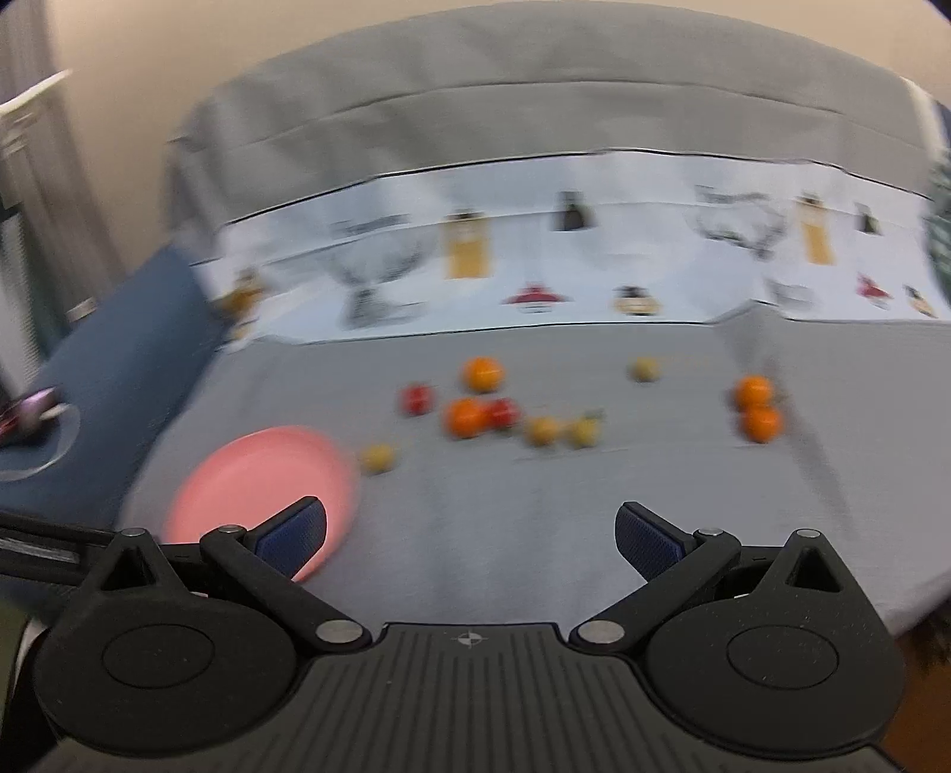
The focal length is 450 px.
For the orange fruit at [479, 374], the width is 1.8 inches.
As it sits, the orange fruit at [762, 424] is 0.8 inches tall.
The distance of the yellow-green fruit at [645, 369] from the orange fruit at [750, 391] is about 4.7 inches.
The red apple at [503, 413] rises 0.7 inches from the table.
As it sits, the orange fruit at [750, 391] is 1.1 inches tall.
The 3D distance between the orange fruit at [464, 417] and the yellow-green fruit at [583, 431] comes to 4.5 inches.
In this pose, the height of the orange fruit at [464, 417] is 0.8 inches.
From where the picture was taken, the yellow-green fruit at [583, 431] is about 16.0 inches away.
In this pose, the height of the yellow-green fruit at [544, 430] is 0.6 inches.
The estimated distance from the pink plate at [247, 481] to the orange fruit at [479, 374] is 10.7 inches.
